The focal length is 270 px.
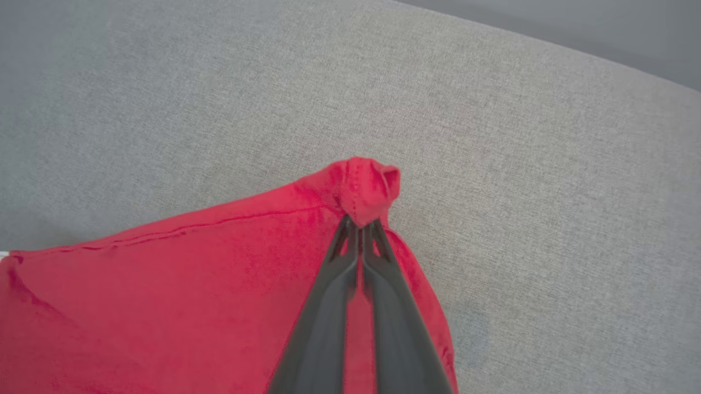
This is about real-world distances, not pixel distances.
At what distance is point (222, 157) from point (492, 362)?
25.6 centimetres

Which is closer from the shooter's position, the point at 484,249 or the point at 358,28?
the point at 484,249

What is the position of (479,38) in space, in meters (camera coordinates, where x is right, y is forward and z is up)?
(0.114, 0.231, 0.137)

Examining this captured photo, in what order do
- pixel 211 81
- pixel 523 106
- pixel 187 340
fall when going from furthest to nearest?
pixel 211 81 → pixel 523 106 → pixel 187 340

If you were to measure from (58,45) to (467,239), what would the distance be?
449mm

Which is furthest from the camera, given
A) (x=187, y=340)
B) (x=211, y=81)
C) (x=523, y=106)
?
(x=211, y=81)

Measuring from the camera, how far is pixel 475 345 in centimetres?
18.6

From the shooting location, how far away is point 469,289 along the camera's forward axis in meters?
0.191

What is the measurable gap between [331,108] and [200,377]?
0.225 metres

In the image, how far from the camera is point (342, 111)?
0.724ft

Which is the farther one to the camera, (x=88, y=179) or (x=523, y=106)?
(x=88, y=179)

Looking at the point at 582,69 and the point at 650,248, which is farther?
the point at 582,69

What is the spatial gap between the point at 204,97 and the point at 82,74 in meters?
0.147

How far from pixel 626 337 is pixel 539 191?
0.387ft

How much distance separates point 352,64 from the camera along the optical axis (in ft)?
0.754

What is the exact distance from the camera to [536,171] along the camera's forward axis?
0.655 ft

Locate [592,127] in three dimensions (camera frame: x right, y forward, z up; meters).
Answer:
(0.191, 0.204, 0.053)

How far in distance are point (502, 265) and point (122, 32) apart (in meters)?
0.407

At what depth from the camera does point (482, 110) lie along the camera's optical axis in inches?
8.36

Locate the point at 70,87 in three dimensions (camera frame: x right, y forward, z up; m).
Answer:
(-0.281, 0.257, 0.108)

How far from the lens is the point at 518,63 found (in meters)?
0.222

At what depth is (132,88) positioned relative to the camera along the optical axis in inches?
9.68

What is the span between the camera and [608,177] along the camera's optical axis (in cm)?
19.5
